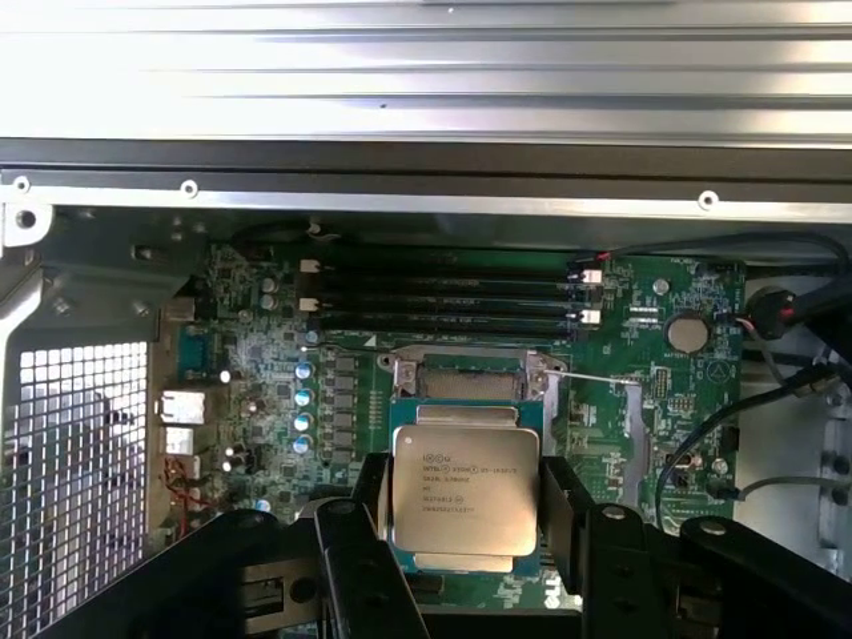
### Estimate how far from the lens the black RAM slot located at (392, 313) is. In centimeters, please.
Measured from the camera, the black RAM slot located at (392, 313) is 29.4 cm away.

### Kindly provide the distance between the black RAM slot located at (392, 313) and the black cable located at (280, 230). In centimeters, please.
Going straight from the black RAM slot located at (392, 313) to the black cable located at (280, 230) covers 7.5 cm.

